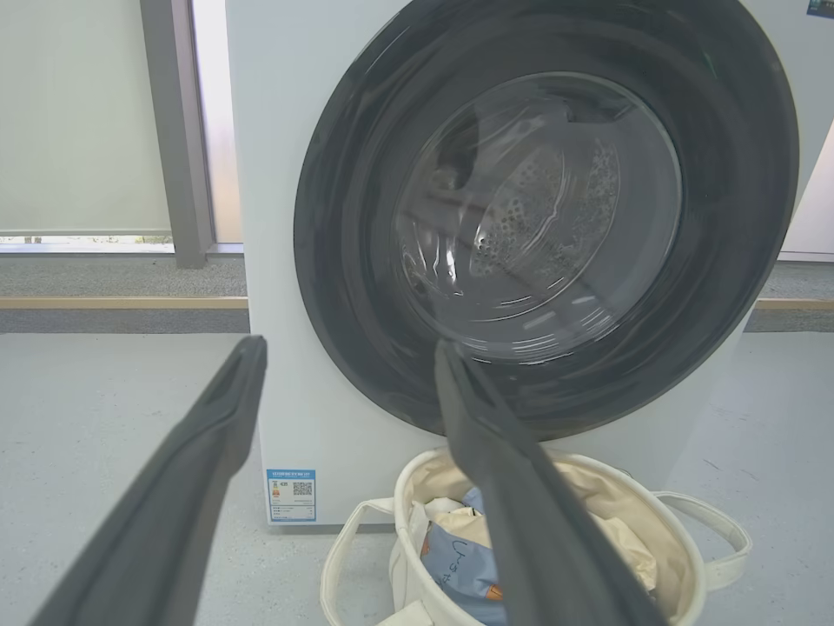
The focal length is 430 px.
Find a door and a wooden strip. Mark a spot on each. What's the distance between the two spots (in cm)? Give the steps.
Door: at (546, 216), depth ≈ 45.9 cm
Wooden strip: at (24, 303), depth ≈ 119.8 cm
Difference across the image ≈ 115.2 cm
Depth difference = 119.8 - 45.9 = 73.9 cm
Total distance = √(difference across the image² + depth difference²) = √(115.2² + 73.9²) = 136.9 cm
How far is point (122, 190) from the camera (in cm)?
123.2
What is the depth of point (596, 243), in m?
0.47
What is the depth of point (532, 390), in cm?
48.7
